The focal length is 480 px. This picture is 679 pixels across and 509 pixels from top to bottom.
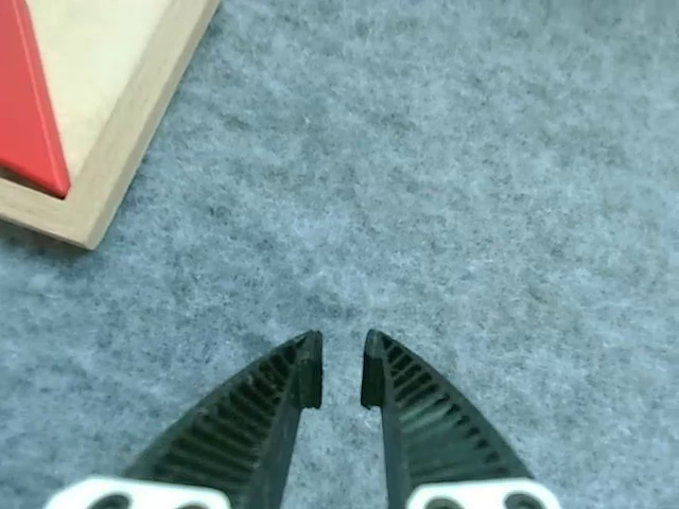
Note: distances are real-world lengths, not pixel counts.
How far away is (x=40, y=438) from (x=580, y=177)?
187 mm

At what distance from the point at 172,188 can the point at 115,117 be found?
2.5cm

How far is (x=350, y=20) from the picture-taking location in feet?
0.56

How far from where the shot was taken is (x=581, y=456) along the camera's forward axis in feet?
0.50

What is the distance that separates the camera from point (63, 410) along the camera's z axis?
0.13m

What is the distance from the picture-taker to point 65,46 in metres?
0.15

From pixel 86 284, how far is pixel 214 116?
64mm

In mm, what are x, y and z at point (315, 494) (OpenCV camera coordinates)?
(-11, 67, 135)

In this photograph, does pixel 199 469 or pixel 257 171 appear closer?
pixel 199 469

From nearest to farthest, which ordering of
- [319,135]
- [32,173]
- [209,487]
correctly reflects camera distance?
1. [209,487]
2. [32,173]
3. [319,135]

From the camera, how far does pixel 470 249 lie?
159mm

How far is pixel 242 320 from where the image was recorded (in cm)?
14.2

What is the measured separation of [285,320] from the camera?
0.14 meters

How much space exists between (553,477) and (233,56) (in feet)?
0.56

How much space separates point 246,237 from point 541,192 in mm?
103

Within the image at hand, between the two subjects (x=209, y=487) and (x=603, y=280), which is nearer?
(x=209, y=487)

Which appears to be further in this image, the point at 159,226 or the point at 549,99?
the point at 549,99

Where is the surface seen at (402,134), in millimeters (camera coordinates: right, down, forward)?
(17, -41, 164)

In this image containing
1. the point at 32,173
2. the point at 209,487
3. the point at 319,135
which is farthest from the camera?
the point at 319,135

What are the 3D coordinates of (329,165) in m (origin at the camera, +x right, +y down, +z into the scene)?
(-0.008, -0.029, 0.157)

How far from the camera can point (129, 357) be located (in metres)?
0.13

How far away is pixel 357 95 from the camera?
0.537 ft

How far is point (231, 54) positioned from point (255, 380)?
0.363 ft
